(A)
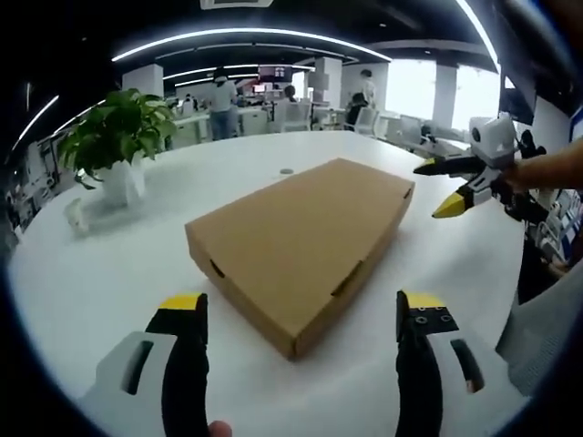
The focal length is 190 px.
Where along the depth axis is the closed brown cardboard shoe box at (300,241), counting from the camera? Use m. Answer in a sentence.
The distance from the camera to the closed brown cardboard shoe box at (300,241) is 0.163 m.
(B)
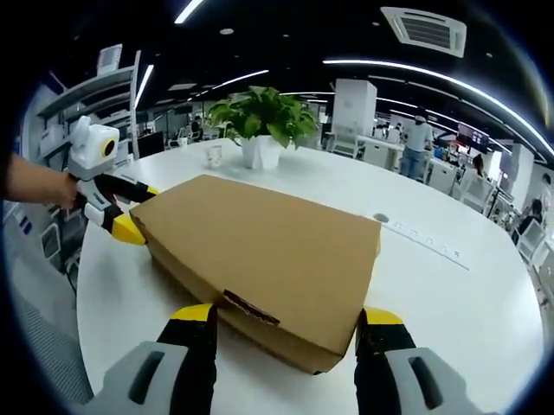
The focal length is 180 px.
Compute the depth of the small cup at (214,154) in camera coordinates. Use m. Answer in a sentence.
The small cup at (214,154) sits 0.644 m from the camera.
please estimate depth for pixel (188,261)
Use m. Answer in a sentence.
Relative to the camera, pixel (188,261) sits at a depth of 0.121 m.
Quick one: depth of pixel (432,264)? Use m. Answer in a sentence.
The estimated depth of pixel (432,264) from the camera is 0.250 m.
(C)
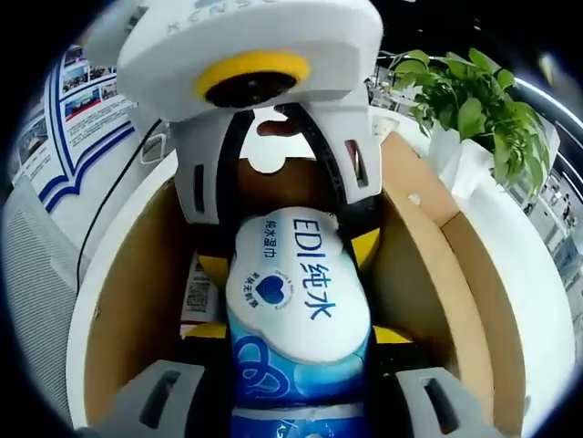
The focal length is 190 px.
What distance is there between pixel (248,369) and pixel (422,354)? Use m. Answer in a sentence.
From pixel (248,369) to pixel (422,354) it is 0.080 m.
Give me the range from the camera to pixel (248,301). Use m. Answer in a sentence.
The picture puts pixel (248,301) at a depth of 0.088 m.
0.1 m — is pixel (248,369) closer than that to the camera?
yes
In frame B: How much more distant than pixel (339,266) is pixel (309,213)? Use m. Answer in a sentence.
Pixel (309,213) is farther from the camera than pixel (339,266) by 0.058 m.
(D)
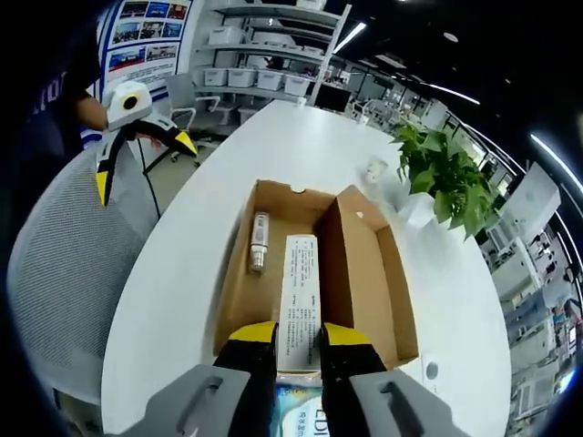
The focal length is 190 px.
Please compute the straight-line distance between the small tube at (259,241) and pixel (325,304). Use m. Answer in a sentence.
A string stretched from the small tube at (259,241) to pixel (325,304) would measure 0.149 m.
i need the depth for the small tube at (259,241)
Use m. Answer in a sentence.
The distance between the camera and the small tube at (259,241) comes out to 0.320 m.
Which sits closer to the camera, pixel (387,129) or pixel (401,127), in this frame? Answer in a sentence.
In this photo, of pixel (387,129) and pixel (401,127), the one closer to the camera is pixel (401,127).
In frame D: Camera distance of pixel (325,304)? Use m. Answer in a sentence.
Relative to the camera, pixel (325,304) sits at a depth of 0.287 m.
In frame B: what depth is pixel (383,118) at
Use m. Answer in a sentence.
The picture puts pixel (383,118) at a depth of 4.922 m.
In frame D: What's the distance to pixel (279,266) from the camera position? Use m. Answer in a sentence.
Relative to the camera, pixel (279,266) sits at a depth of 0.332 m.
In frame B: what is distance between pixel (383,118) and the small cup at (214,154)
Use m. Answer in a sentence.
The distance of pixel (383,118) from the small cup at (214,154) is about 6.594 m.
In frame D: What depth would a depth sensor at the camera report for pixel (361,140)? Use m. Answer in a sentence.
From the look of it, pixel (361,140) is 0.996 m from the camera.
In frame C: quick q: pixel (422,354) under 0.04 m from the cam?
no
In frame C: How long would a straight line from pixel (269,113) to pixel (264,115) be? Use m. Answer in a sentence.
In the real scene, pixel (269,113) and pixel (264,115) are separated by 0.068 m, point to point.
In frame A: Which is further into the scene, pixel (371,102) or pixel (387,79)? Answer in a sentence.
From the camera's viewpoint, the farther of pixel (371,102) and pixel (387,79) is pixel (387,79).
